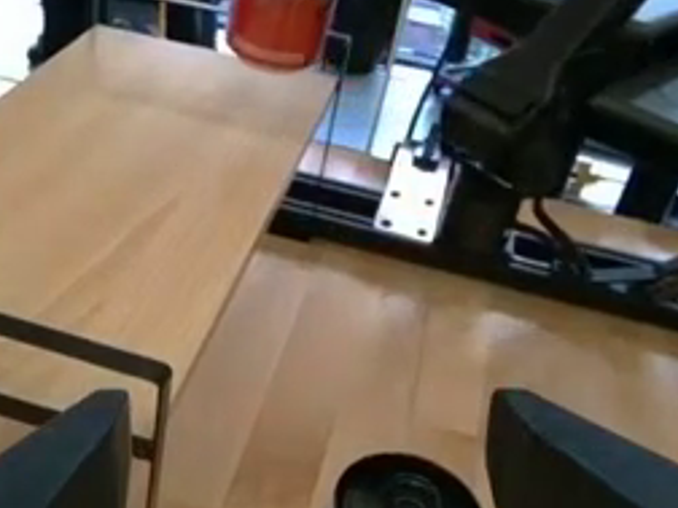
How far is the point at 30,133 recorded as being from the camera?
504mm

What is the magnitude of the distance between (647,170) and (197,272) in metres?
0.677

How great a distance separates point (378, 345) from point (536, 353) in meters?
0.123

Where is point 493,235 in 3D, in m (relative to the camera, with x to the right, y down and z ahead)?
(0.122, -0.015, 0.728)

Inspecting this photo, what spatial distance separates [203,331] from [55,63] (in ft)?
1.007

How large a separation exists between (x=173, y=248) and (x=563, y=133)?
36.9 cm

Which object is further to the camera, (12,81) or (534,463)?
(12,81)

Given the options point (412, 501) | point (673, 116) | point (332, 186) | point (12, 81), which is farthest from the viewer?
point (12, 81)

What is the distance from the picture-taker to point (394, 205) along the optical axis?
0.777m

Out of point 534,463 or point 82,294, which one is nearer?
point 534,463

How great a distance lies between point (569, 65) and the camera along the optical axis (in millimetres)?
675

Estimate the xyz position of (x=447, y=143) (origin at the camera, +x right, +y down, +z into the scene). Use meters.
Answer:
(0.081, -0.084, 0.688)

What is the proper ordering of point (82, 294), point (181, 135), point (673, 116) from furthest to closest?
point (673, 116) → point (181, 135) → point (82, 294)

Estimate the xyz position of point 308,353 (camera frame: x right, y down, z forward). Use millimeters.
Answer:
(-24, 70, 618)

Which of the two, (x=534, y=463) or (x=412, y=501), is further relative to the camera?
(x=412, y=501)

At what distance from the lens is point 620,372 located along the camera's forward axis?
0.673 metres

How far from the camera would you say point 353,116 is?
263.3cm

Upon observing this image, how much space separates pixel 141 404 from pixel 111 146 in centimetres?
23.0

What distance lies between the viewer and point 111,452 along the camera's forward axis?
0.088m

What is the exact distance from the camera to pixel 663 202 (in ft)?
3.191

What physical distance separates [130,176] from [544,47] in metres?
0.347

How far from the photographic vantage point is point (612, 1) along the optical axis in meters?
0.682

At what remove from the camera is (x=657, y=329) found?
28.67 inches
